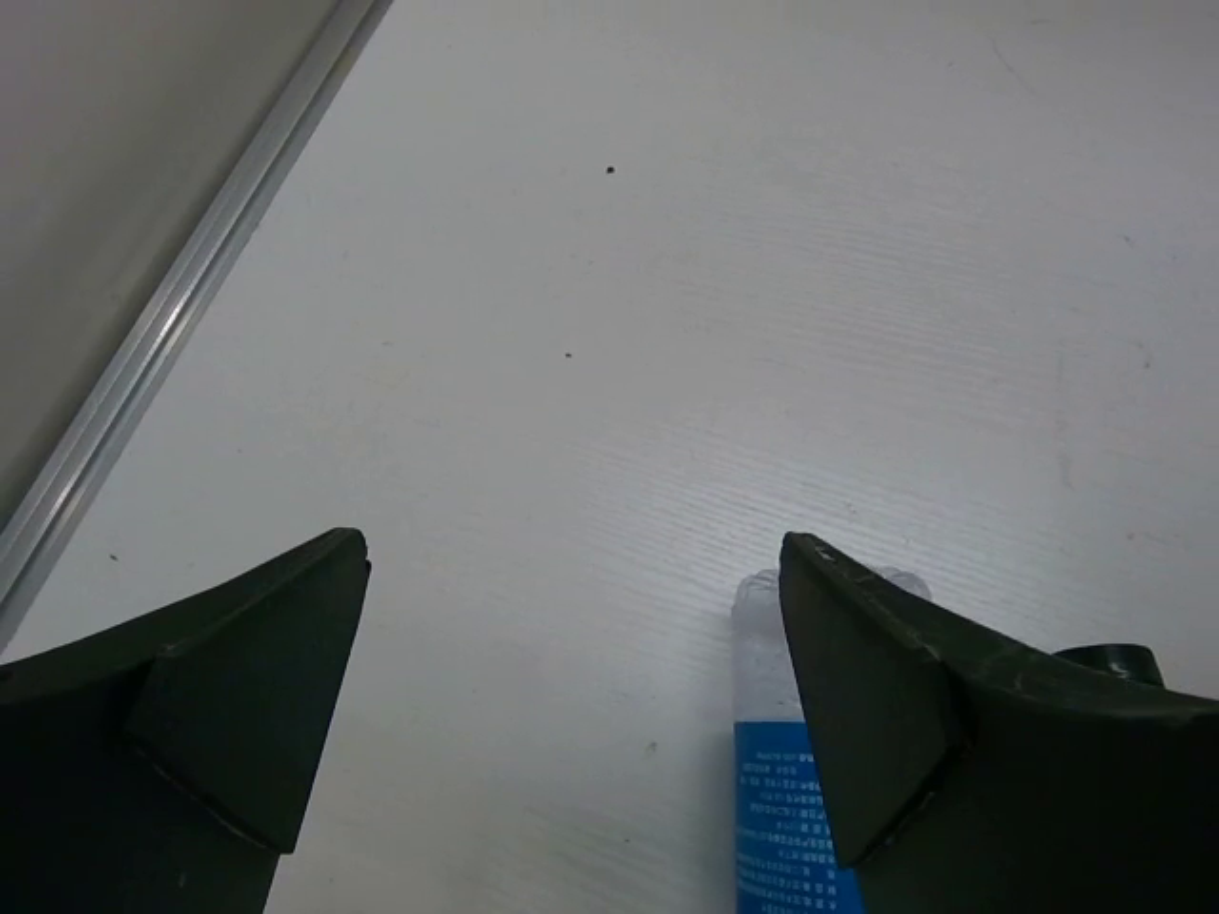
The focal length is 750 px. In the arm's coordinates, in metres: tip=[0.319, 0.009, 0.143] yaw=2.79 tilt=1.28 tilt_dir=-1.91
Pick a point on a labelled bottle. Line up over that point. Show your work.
Labelled bottle: pixel (789, 874)
Where the gripper would land: (603, 654)
Offset right in the picture ≈ 0.052 m
Offset up in the picture ≈ -0.066 m
Picture right, in the arm's axes = (cos(yaw), sin(yaw)) = (cos(2.79), sin(2.79)) = (-0.939, 0.344)
Picture up, in the arm's axes = (-sin(yaw), cos(yaw)) = (-0.344, -0.939)
Move = offset right × picture right + offset up × picture up = 0.052 × (-0.939, 0.344) + (-0.066) × (-0.344, -0.939) = (-0.026, 0.080) m
New position = tip + move = (0.319, 0.009) + (-0.026, 0.080) = (0.293, 0.089) m
Distance to move = √((-0.026)² + 0.080²) = 0.084 m
Lined up before the move (within 0.02 m)? 0.084 ≥ 0.02, so no
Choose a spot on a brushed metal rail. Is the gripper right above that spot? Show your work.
Brushed metal rail: pixel (86, 452)
Where the gripper would land: (603, 654)
Offset right in the picture ≈ -0.243 m
Offset up in the picture ≈ 0.097 m
Picture right, in the arm's axes = (cos(yaw), sin(yaw)) = (cos(2.79), sin(2.79)) = (-0.939, 0.344)
Picture up, in the arm's axes = (-sin(yaw), cos(yaw)) = (-0.344, -0.939)
Move = offset right × picture right + offset up × picture up = -0.243 × (-0.939, 0.344) + 0.097 × (-0.344, -0.939) = (0.195, -0.175) m
New position = tip + move = (0.319, 0.009) + (0.195, -0.175) = (0.514, -0.166) m
Distance to move = √(0.195² + (-0.175)²) = 0.262 m
Lined up (within 0.02 m)? 0.262 ≥ 0.02, so no
